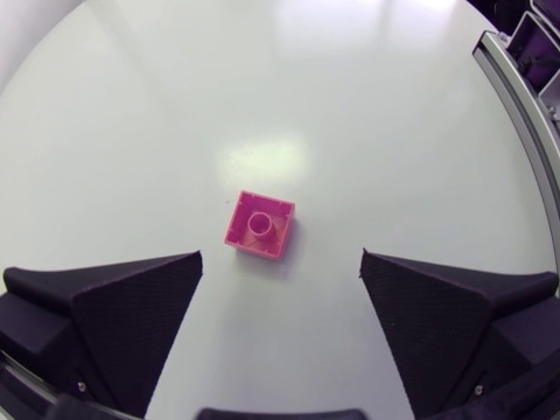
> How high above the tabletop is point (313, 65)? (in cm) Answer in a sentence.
It's 0.0 cm up.
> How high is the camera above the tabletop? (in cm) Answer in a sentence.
It's 16.1 cm up.
